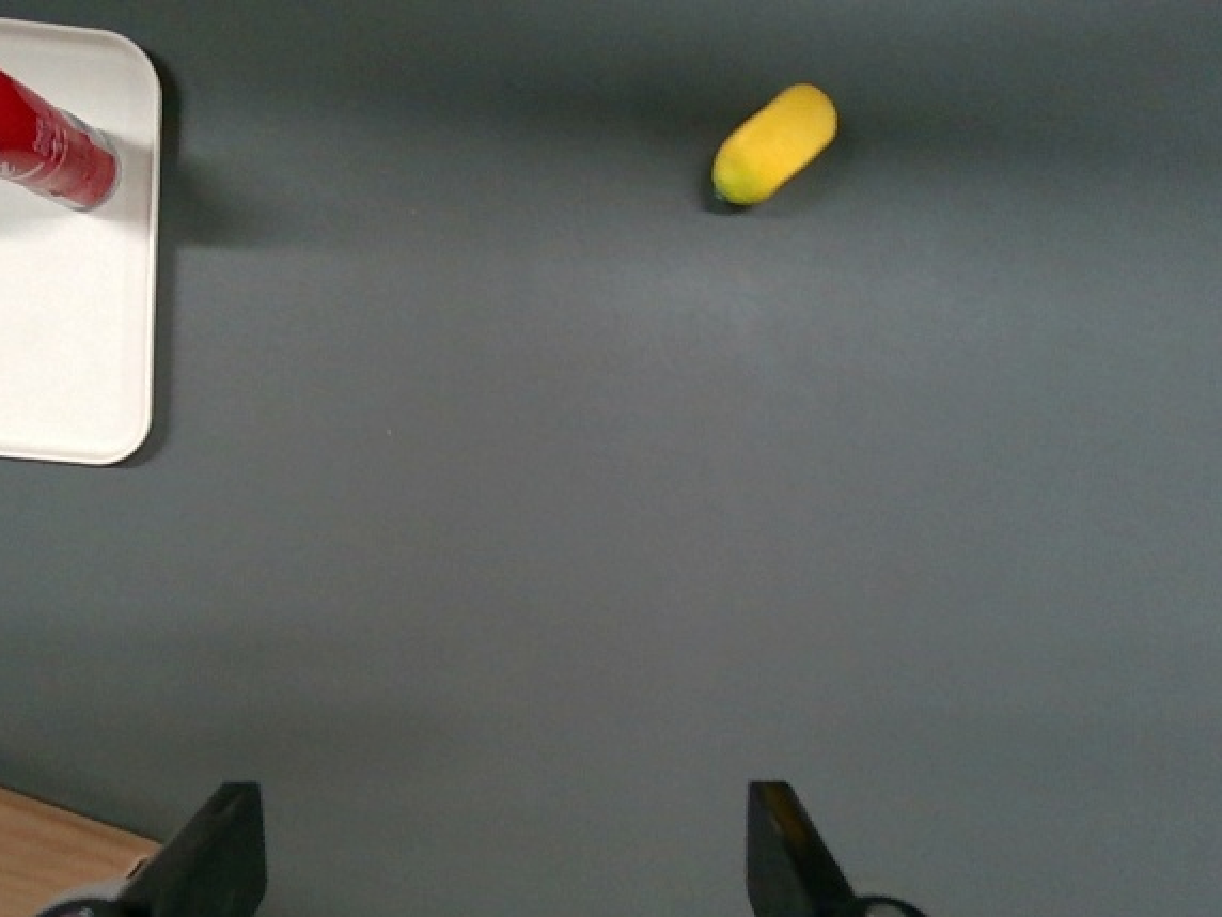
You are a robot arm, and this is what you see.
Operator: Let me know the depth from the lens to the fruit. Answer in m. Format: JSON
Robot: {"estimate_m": 0.505}
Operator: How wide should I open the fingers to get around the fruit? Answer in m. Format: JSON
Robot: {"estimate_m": 0.045}
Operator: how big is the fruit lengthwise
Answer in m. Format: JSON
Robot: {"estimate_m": 0.089}
